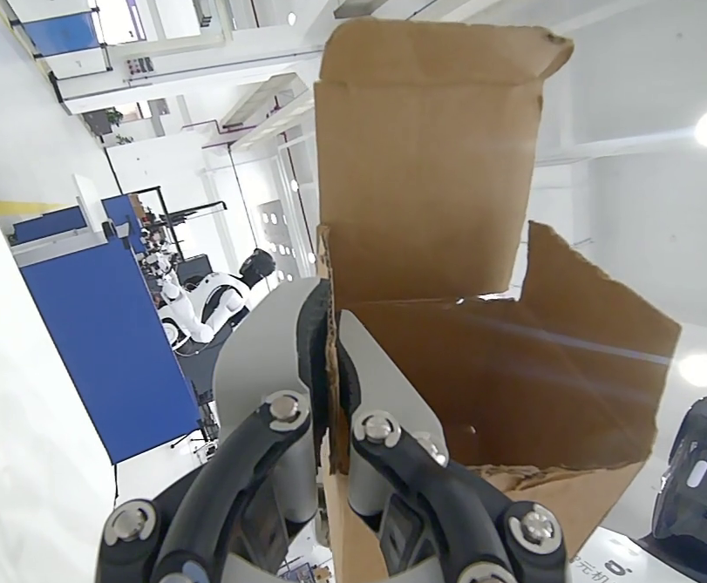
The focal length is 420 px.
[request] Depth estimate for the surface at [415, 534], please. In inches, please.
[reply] 3.0 in, roughly.
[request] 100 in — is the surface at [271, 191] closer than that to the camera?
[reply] no
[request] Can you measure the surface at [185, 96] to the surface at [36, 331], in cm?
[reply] Straight line: 750.1 cm.
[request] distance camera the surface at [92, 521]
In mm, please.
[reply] Estimated at 464 mm.
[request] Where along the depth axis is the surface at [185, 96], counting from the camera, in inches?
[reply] Its depth is about 269.7 in.
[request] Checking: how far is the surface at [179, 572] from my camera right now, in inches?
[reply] The surface at [179, 572] sits about 2.2 in away.
